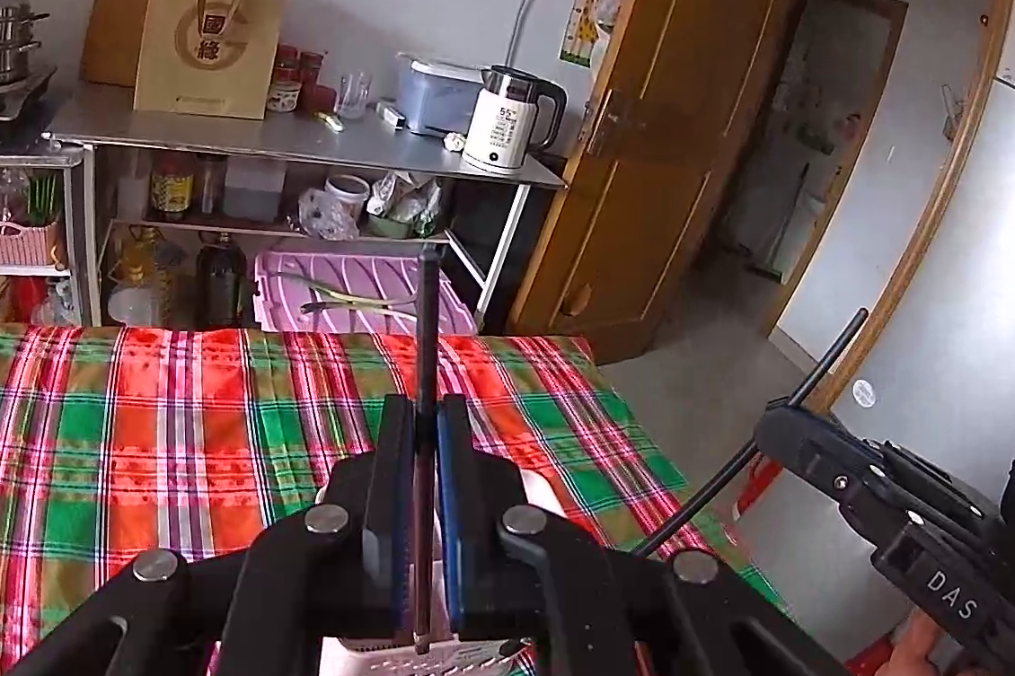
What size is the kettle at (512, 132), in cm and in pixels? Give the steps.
Real size ≈ 23.8 cm
Opposite edges: (502, 171), (529, 74)
Size in pixels = √((529 − 502)² + (171 − 74)²) = 101 px
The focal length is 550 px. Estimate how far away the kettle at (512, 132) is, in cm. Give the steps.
Depth = focal length × real size / size in pixels = 550 × 23.8 / 101 = 129.6 cm
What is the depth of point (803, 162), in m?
3.297
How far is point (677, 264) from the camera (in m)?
1.896
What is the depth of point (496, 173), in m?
1.257
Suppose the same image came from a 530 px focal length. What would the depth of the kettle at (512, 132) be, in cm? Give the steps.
Depth = focal length × real size / size in pixels = 530 × 23.8 / 101 = 124.9 cm
